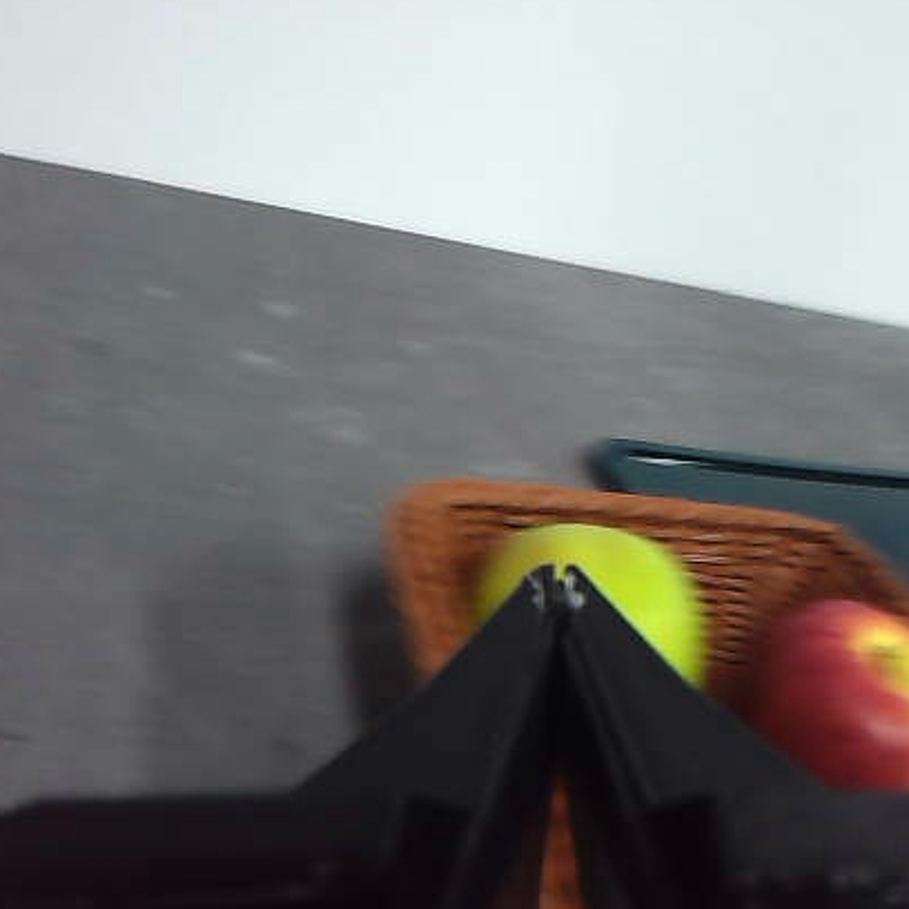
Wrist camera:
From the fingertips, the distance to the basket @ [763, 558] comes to 27 centimeters.
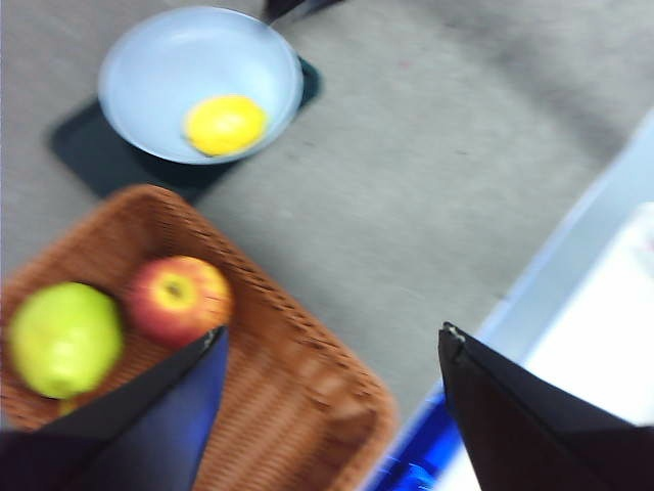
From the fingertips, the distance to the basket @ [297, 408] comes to 28 centimeters.
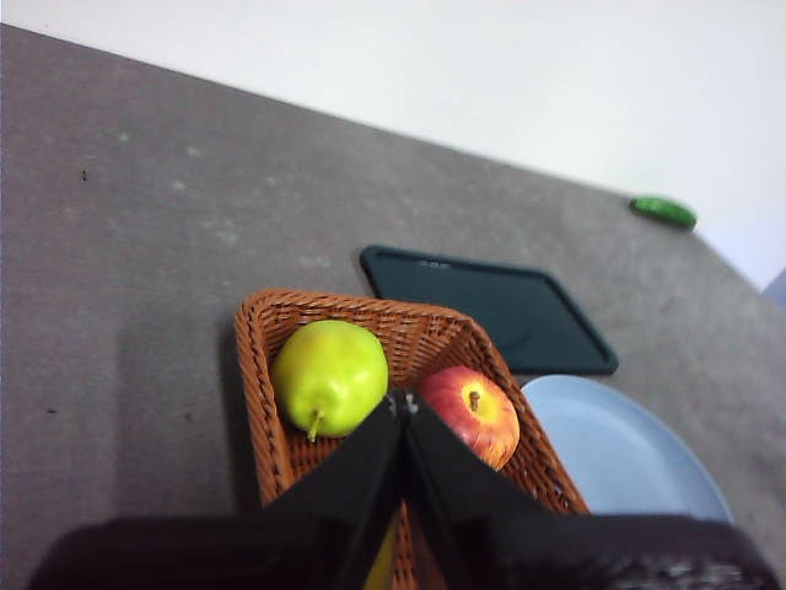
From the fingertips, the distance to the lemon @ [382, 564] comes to 4 centimeters.
